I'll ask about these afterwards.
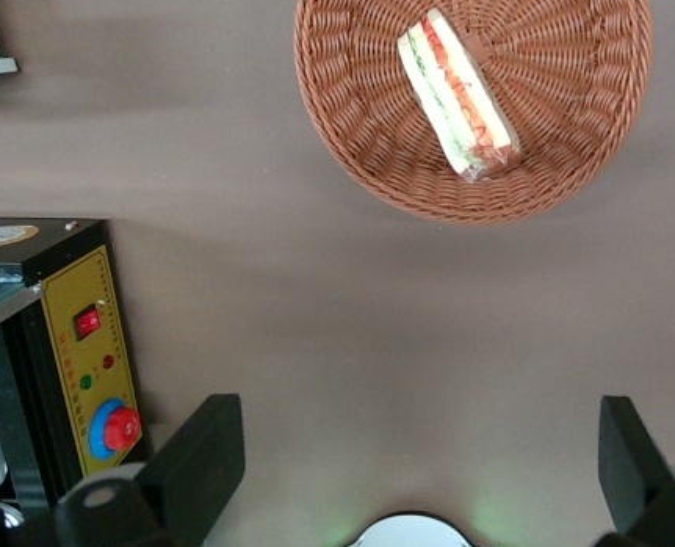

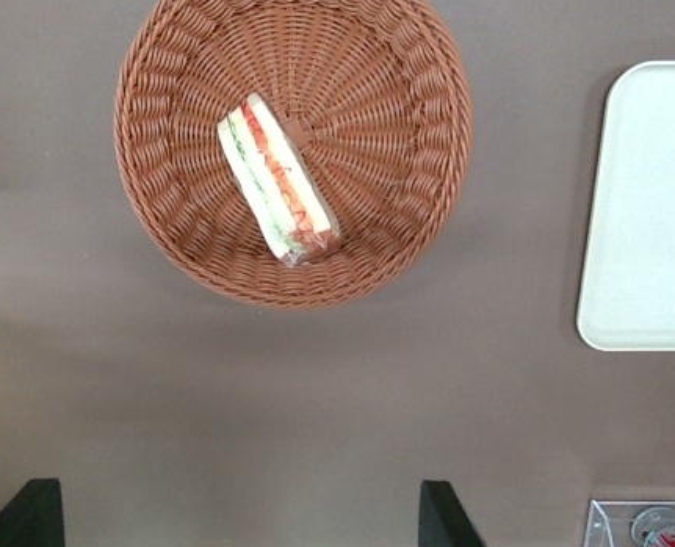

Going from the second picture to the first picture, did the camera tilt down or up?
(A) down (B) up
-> A
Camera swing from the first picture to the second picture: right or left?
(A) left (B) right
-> B
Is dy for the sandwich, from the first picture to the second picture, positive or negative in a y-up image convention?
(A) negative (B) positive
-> A
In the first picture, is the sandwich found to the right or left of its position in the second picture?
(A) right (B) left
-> A
